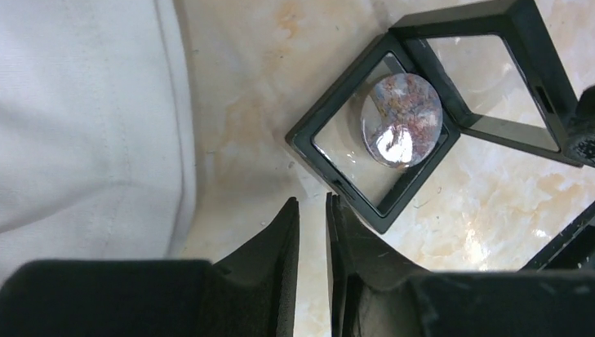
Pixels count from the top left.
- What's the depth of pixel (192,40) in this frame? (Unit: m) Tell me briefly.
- The distance from the camera to pixel (192,40) is 0.134 m.
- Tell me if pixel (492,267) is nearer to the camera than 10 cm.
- nope
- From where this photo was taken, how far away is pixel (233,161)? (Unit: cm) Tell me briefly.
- From the lens, pixel (233,161) is about 14.9 cm away.
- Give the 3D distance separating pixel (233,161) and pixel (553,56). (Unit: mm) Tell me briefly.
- The distance separating pixel (233,161) and pixel (553,56) is roughly 122 mm.
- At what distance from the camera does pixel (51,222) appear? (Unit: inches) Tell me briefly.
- Pixel (51,222) has a depth from the camera of 4.6 in.
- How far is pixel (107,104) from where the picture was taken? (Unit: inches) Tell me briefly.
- Pixel (107,104) lies at roughly 4.9 in from the camera.
